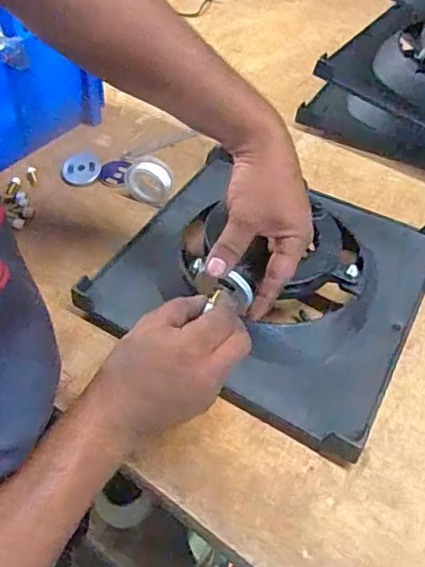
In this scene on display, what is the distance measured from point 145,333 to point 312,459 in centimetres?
18.7

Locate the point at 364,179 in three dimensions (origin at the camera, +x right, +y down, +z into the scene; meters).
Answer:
(0.199, -0.140, 0.740)

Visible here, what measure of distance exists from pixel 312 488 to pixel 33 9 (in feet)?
1.421

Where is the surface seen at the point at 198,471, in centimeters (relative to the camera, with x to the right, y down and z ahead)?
(-1.4, 15.0, 47.7)

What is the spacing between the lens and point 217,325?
1.364 ft

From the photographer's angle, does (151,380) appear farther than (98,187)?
No

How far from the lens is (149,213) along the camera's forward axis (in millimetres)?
669

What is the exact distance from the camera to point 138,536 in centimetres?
99.0

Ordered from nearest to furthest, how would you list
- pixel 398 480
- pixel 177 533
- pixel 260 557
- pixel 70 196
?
1. pixel 260 557
2. pixel 398 480
3. pixel 70 196
4. pixel 177 533

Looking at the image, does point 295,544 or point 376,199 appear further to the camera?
point 376,199

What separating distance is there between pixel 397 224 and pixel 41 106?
0.475 m

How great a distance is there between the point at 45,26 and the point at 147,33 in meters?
0.081

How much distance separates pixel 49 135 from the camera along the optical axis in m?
0.743

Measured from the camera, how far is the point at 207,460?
0.484 m

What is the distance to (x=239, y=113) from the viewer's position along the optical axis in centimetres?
42.5

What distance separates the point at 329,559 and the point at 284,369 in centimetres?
14.6

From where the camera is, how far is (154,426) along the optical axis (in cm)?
41.6

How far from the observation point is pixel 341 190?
2.425ft

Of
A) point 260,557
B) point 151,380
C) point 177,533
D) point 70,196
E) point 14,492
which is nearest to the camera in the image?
point 14,492

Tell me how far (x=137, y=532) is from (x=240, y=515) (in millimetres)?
601

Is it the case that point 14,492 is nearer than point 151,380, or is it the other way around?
point 14,492

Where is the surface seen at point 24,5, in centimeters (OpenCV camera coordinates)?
(-14.0, -20.8, 37.9)

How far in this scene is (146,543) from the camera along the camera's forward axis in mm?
985
